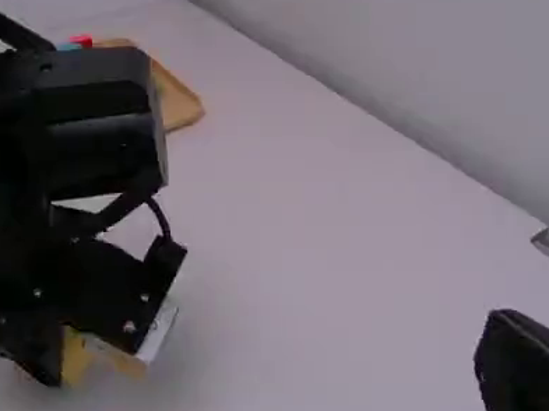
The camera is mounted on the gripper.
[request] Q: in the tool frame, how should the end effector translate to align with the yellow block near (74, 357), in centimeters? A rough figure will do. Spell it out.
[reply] Left by ten centimetres and down by twenty-one centimetres.
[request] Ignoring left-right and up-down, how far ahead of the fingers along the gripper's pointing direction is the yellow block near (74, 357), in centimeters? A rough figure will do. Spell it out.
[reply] Twenty centimetres.
